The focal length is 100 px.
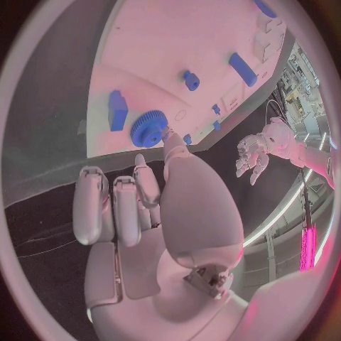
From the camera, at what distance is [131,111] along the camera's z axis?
101mm

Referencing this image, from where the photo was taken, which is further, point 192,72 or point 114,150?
point 114,150

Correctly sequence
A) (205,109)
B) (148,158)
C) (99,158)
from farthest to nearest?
(148,158) → (205,109) → (99,158)

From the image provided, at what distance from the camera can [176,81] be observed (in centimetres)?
8.4

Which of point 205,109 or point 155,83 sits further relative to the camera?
point 205,109

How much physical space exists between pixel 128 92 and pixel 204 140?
419 mm

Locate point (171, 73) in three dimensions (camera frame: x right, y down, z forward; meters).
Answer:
(0.004, -0.072, 0.072)

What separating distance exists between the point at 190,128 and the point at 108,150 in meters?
0.192

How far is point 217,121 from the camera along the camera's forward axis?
0.283 meters

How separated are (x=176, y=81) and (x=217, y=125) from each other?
0.258 meters

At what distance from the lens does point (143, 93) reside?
0.294 ft

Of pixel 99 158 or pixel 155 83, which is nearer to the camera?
pixel 155 83

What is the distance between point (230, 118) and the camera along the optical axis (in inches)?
13.33

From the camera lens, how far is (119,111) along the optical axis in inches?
2.56

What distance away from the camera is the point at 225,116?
0.288 metres

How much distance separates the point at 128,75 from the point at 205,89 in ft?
0.363

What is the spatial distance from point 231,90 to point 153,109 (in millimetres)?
176

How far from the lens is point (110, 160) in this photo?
16.5 centimetres

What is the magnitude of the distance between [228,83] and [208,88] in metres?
0.064

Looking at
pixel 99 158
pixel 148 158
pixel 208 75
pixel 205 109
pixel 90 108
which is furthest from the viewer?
pixel 148 158

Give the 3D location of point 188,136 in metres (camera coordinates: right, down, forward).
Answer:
(0.059, -0.074, 0.254)

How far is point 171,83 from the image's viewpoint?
0.083 metres

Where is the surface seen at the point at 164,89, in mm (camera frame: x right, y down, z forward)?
(-2, -69, 88)
